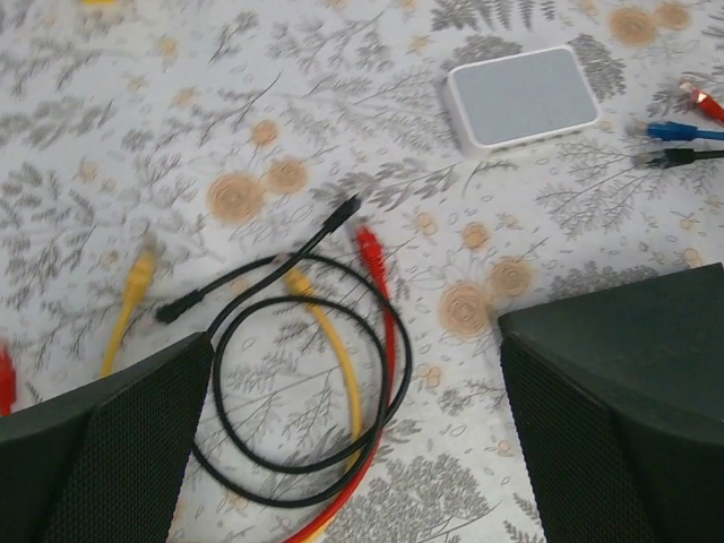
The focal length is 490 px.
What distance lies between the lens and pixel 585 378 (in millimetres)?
105

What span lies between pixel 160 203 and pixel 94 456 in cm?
29.2

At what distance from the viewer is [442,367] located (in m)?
0.33

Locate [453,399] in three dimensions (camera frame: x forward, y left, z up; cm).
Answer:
(32.4, -6.1, -8.6)

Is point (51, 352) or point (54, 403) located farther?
point (51, 352)

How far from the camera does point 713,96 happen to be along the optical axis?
0.40 m

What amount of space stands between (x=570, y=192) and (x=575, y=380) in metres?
0.30

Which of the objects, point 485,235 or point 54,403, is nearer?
point 54,403

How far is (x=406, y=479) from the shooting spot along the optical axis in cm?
31.0

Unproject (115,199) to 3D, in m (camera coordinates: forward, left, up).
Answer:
(0.345, 0.174, 0.051)

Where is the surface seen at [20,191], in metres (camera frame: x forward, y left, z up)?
(0.342, 0.241, 0.056)

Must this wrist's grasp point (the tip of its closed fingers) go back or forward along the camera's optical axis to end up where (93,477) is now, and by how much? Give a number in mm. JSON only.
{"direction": "back", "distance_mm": 67}

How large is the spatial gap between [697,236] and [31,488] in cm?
42.5

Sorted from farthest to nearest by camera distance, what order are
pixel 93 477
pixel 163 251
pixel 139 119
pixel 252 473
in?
pixel 139 119 > pixel 163 251 > pixel 252 473 > pixel 93 477

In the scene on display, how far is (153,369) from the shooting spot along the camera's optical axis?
0.359 ft

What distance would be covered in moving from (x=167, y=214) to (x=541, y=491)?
30.5cm

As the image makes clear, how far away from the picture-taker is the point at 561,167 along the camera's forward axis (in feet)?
1.22

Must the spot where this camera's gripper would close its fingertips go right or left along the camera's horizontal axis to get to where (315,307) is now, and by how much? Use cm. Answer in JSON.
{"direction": "left", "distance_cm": 3.0}

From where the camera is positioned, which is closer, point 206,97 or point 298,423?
point 298,423

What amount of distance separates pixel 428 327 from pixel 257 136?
18.8 cm

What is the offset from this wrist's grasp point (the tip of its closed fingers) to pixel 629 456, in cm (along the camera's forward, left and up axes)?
(-7.1, -4.5, -1.0)

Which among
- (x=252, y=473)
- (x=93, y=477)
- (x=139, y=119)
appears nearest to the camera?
(x=93, y=477)

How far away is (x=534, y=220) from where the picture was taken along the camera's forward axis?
1.177 feet

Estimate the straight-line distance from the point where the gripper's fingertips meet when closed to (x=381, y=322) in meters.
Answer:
0.19

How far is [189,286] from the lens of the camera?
1.090 feet

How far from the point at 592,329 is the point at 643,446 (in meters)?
0.27

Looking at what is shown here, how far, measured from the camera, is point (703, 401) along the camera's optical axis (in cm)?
30.7
